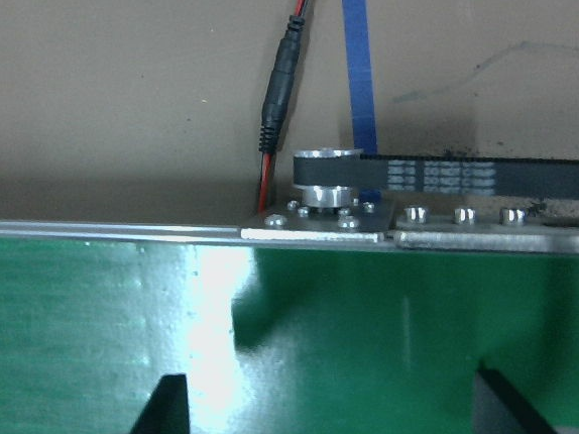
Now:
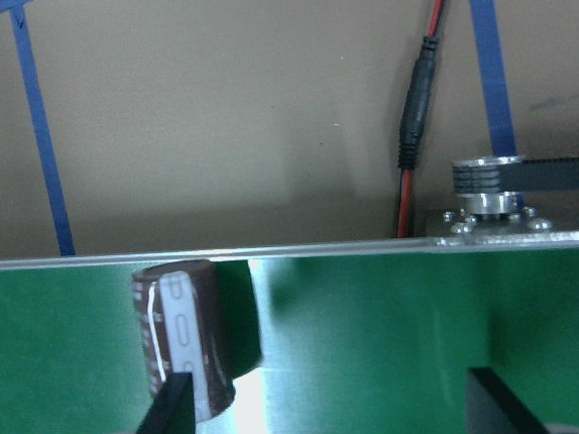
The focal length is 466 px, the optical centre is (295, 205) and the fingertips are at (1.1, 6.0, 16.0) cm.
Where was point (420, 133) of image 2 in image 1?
[281, 117]
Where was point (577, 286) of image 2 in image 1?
[371, 288]
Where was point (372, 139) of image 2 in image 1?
[239, 119]
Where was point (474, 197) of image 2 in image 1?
[307, 189]
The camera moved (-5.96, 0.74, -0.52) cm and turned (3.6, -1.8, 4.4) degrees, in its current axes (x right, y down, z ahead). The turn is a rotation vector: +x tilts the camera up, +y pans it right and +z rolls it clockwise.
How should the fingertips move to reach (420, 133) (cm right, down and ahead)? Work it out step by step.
In image 1: (281, 117)
Lens distortion: small
With the camera's turn undone = (281, 117) rotated by (-3.6, 1.8, -4.4) degrees = (290, 148)
Disparity in x = 290 - 420 = -130 px
Pixels from centre = 290 - 295 = -5 px
Depth = (focal length * move right - pixels from centre * move ahead) / disparity = (466 * (-5.96) - (-5) * (-0.52)) / (-130) = (-2777.36 - 2.6) / (-130) = -2779.96 / (-130) = 21.4 cm
Right of the camera = (x - centre x) * depth / focal length = (420 - 295) * 21.4 / 466 = 5.7 cm
Down from the camera = (y - centre y) * depth / focal length = (133 - 205) * 21.4 / 466 = -3.3 cm
Offset = (right, down, depth) - fingertips = (5.7, -3.3, 21.4) - (1.1, 6.0, 16.0) = (4.6, -9.3, 5.4) cm
Would the fingertips close on that exact spot? no
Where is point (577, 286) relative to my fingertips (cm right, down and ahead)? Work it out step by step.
In image 1: (371, 288)
Lens distortion: small
With the camera's turn undone = (371, 288) rotated by (-3.6, 1.8, -4.4) degrees = (395, 312)
Disparity in x = 395 - 577 = -182 px
Pixels from centre = 395 - 295 = 100 px
Depth = (focal length * move right - pixels from centre * move ahead) / disparity = (466 * (-5.96) - 100 * (-0.52)) / (-182) = (-2777.36 - (-52)) / (-182) = -2725.36 / (-182) = 15.0 cm
Right of the camera = (x - centre x) * depth / focal length = (577 - 295) * 15.0 / 466 = 9.1 cm
Down from the camera = (y - centre y) * depth / focal length = (286 - 205) * 15.0 / 466 = 2.6 cm
Offset = (right, down, depth) - fingertips = (9.1, 2.6, 15.0) - (1.1, 6.0, 16.0) = (8.0, -3.4, -1.0) cm
Would the fingertips close on that exact spot? no
